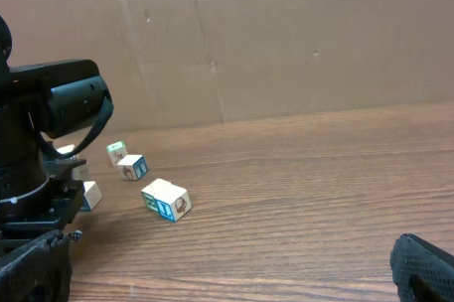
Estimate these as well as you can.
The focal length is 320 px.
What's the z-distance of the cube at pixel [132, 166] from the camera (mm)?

The cube at pixel [132, 166] sits about 503 mm away.

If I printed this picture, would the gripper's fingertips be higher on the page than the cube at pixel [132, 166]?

No.

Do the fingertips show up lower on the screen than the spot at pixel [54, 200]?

Yes.

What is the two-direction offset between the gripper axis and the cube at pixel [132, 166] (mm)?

To center the cube at pixel [132, 166] on the tool axis, the gripper moves 168 mm left and 188 mm down.

